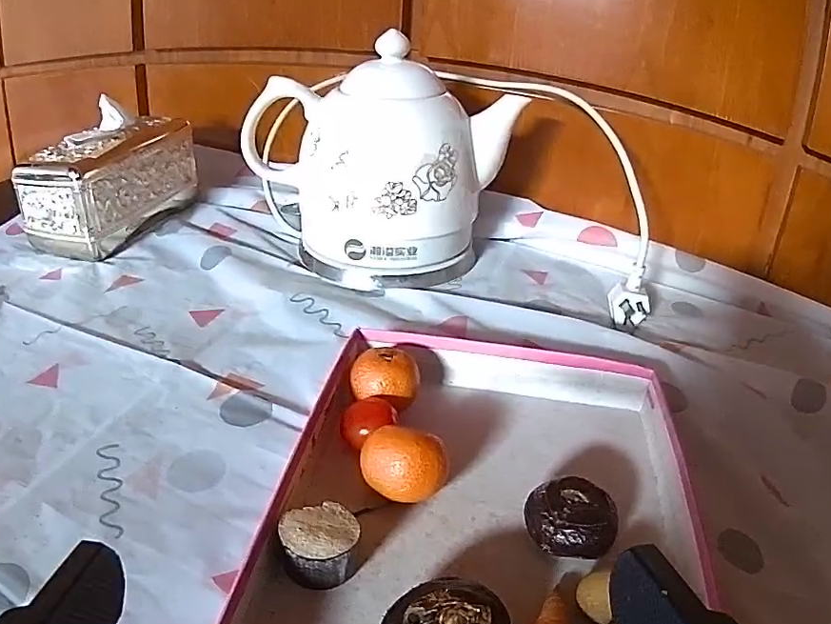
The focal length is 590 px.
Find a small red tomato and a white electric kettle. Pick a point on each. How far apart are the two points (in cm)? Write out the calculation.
Small red tomato: at (368, 421), depth ~ 29.2 cm
White electric kettle: at (395, 176), depth ~ 41.1 cm
Difference across the image ~ 16.9 cm
Depth difference = 41.1 - 29.2 = 11.9 cm
Distance = sqrt(difference across the image**2 + depth difference**2) = sqrt(16.9**2 + 11.9**2) = 20.7 cm
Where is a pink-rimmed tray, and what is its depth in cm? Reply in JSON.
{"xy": [561, 427], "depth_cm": 32.3}
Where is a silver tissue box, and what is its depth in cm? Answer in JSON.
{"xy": [105, 186], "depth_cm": 48.0}
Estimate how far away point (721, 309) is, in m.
0.453
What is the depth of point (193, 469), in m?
0.296
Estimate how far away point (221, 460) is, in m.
0.302
